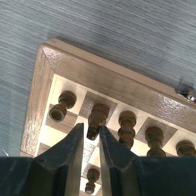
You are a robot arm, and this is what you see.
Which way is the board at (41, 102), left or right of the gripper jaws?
Left.

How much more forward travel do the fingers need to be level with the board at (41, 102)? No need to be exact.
Approximately 0.04 m.

